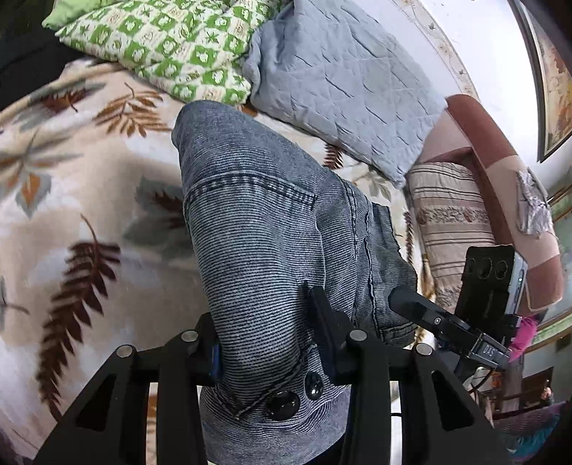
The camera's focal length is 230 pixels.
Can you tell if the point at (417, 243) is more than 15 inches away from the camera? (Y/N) Y
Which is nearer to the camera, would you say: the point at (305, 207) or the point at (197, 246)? the point at (197, 246)
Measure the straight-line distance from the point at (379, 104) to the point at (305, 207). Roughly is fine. 20 inches
